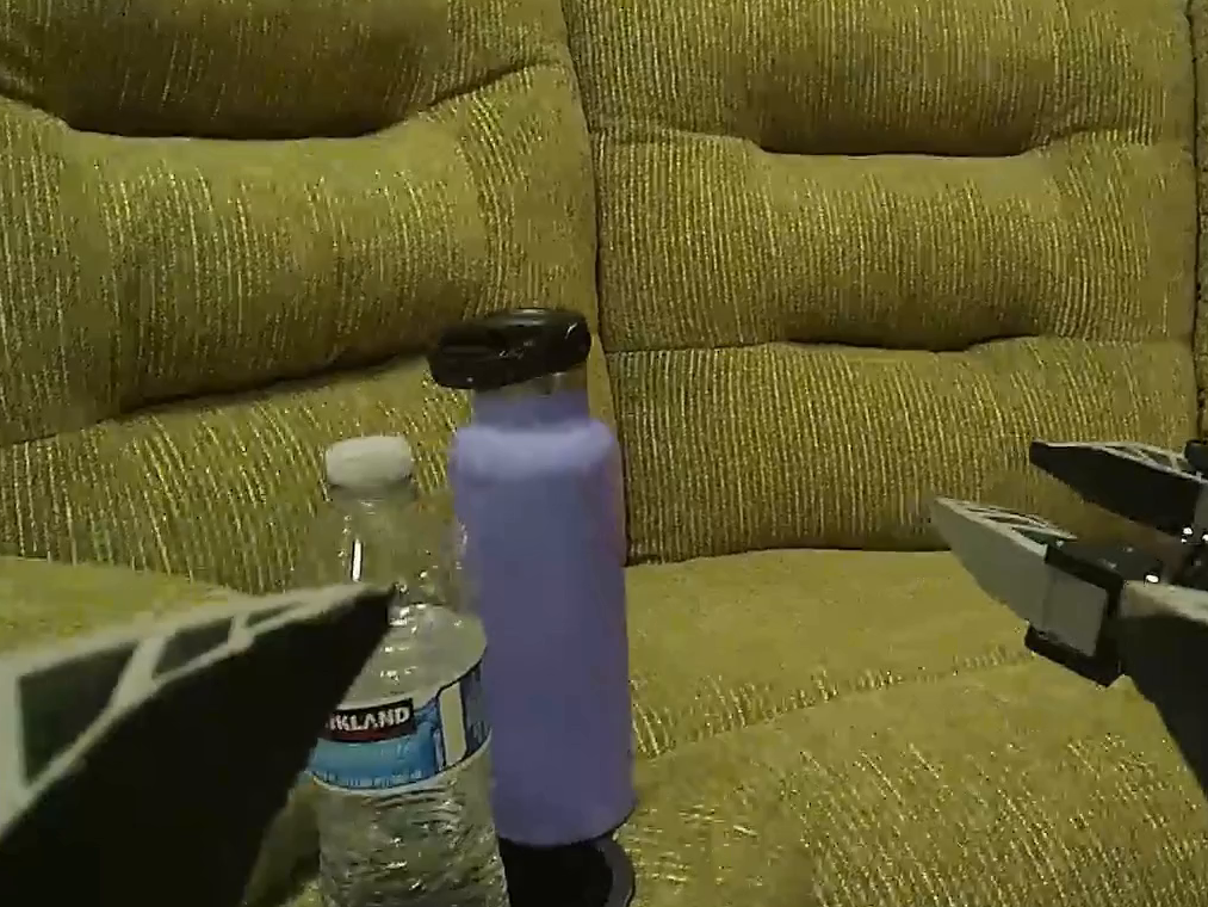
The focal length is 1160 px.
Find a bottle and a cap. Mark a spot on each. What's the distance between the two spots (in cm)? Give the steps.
Bottle: pixel (407, 840), depth ~ 36.4 cm
Cap: pixel (502, 346), depth ~ 46.9 cm
Offset across the image ~ 15.7 cm
Depth offset = 46.9 - 36.4 = 10.5 cm
Distance = sqrt(offset across the image**2 + depth offset**2) = sqrt(15.7**2 + 10.5**2) = 18.9 cm
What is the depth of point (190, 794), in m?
0.082
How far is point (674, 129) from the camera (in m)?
1.174
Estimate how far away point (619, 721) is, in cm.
50.7
